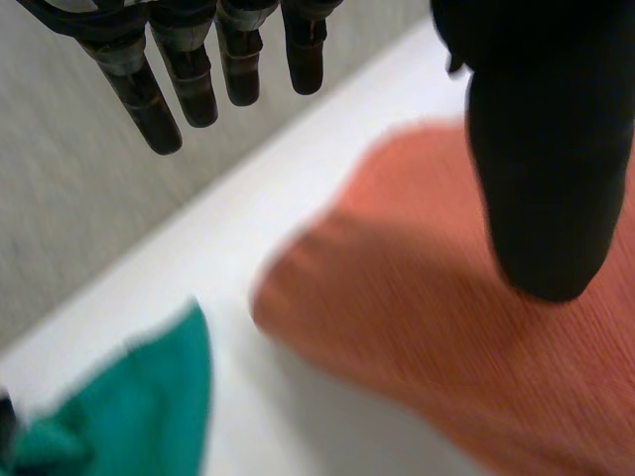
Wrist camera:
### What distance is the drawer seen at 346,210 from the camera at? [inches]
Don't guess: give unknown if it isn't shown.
unknown

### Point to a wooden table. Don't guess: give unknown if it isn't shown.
unknown

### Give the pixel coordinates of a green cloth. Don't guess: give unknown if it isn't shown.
140,411

